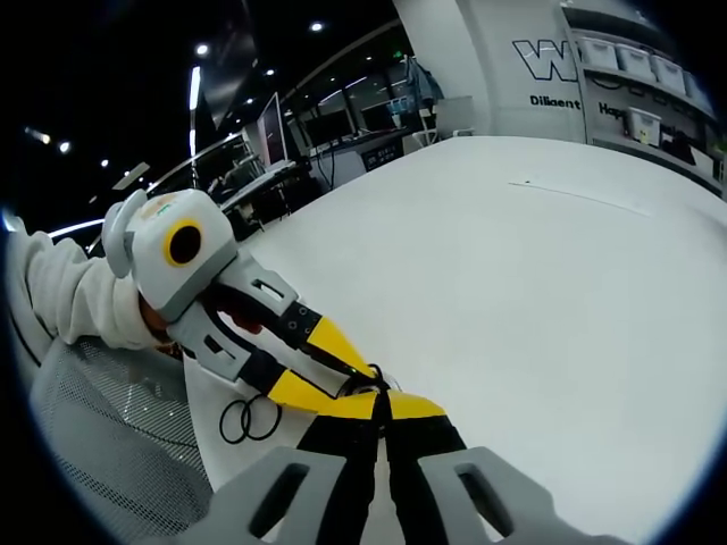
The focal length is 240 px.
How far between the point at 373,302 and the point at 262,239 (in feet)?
1.324

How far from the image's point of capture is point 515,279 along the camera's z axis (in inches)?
7.55

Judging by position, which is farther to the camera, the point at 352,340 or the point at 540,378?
the point at 352,340

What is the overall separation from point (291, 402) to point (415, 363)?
3.53 inches

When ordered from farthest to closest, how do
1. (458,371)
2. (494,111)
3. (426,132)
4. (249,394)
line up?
(426,132), (494,111), (249,394), (458,371)

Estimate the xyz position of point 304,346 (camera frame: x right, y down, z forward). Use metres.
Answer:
(-0.043, 0.042, 0.144)

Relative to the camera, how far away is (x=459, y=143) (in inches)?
29.91

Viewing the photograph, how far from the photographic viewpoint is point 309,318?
14.7 cm

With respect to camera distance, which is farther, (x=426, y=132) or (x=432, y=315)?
(x=426, y=132)

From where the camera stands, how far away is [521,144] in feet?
1.908

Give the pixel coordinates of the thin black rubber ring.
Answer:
[381, 370]

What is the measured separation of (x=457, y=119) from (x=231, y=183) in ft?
10.711

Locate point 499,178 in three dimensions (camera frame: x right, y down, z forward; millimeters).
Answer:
(241, -193, 387)

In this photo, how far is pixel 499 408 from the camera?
0.117m

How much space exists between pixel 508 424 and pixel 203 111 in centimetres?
487.3

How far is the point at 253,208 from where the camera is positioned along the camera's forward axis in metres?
3.313

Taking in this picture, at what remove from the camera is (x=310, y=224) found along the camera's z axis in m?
0.474

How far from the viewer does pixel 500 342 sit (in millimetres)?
153
